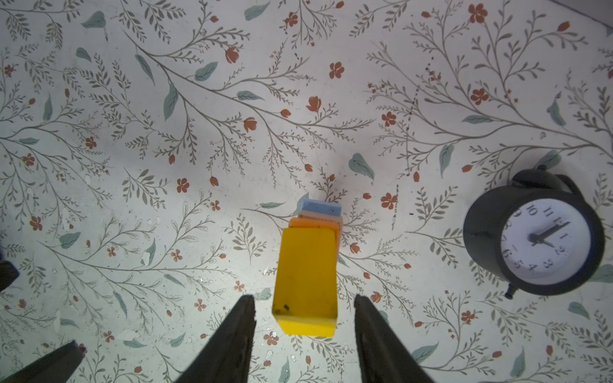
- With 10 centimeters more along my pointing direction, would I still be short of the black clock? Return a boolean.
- False
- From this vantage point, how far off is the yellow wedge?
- Roughly 12 centimeters.
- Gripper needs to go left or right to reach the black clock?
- That's right.
